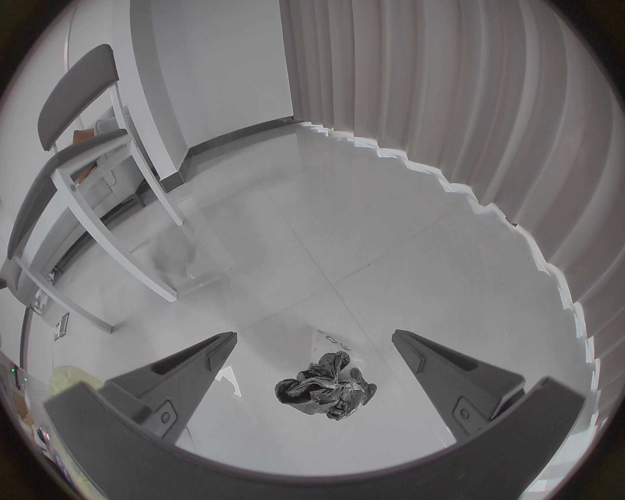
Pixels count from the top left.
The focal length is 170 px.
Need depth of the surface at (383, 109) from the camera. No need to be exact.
67 centimetres
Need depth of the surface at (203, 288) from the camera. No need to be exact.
40 centimetres
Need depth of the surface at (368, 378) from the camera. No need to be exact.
25 centimetres
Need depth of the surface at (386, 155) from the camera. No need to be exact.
84 centimetres
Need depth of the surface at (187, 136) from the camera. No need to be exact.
116 centimetres
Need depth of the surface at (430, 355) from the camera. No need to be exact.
6 centimetres
